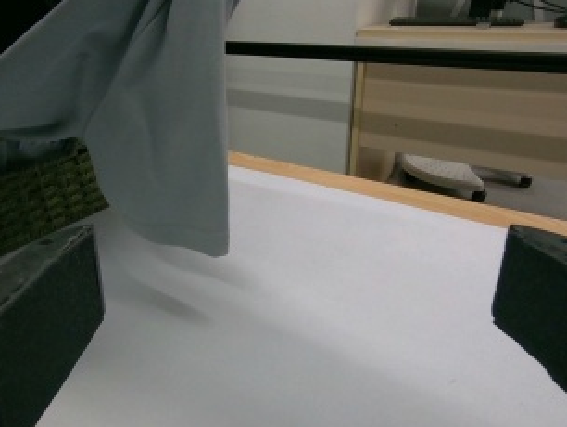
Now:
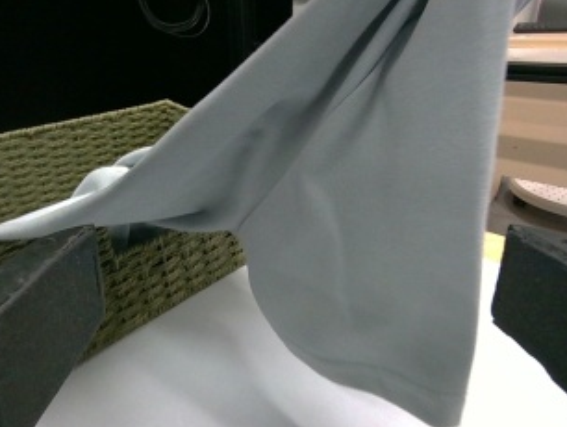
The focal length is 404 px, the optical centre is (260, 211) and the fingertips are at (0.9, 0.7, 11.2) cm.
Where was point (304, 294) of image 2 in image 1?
[131, 173]
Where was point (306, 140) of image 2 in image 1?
[120, 62]
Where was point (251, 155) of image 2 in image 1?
[83, 71]
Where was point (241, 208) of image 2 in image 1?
[83, 115]
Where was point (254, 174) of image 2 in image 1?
[88, 87]
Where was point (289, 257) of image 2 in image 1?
[118, 145]
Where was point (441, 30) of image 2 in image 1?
out of view
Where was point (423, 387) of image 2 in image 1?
[204, 230]
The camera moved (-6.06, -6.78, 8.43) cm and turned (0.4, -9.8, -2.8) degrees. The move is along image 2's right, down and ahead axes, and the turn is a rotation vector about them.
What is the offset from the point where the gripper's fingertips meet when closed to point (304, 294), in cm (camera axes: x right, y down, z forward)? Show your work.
Match in image 1: (131, 173)
Lens distortion: small
With the camera's turn undone = (131, 173) rotated by (-0.4, 9.8, 2.8) degrees = (206, 173)
Parallax in y = 173 - 294 = -121 px
Pixels from centre = 173 - 211 = -38 px
Depth = (focal length · move down - pixels from centre · move ahead) / parallax = (404 · (-6.78) - (-38) · 8.43) / (-121) = (-2739.12 - (-320.34)) / (-121) = -2418.78 / (-121) = 20.0 cm
Right of the camera = (x - centre x) · depth / focal length = (304 - 260) · 20.0 / 404 = 2.2 cm
Down from the camera = (y - centre y) · depth / focal length = (294 - 211) · 20.0 / 404 = 4.1 cm
From the fingertips = (right, down, depth) - fingertips = (2.2, 4.1, 20.0) - (0.9, 0.7, 11.2) = (1.3, 3.4, 8.8) cm
Would the fingertips close on that exact spot? no
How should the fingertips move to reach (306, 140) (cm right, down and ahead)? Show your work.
Match in image 1: (120, 62)
Lens distortion: small
With the camera's turn undone = (120, 62) rotated by (-0.4, 9.8, 2.8) degrees = (201, 67)
Parallax in x = 201 - 306 = -105 px
Pixels from centre = 201 - 260 = -59 px
Depth = (focal length · move right - pixels from centre · move ahead) / parallax = (404 · (-6.06) - (-59) · 8.43) / (-105) = (-2448.24 - (-497.37)) / (-105) = -1950.87 / (-105) = 18.6 cm
Right of the camera = (x - centre x) · depth / focal length = (306 - 260) · 18.6 / 404 = 2.1 cm
Down from the camera = (y - centre y) · depth / focal length = (140 - 211) · 18.6 / 404 = -3.3 cm
From the fingertips = (right, down, depth) - fingertips = (2.1, -3.3, 18.6) - (0.9, 0.7, 11.2) = (1.2, -4.0, 7.4) cm
Would the fingertips close on that exact spot? no
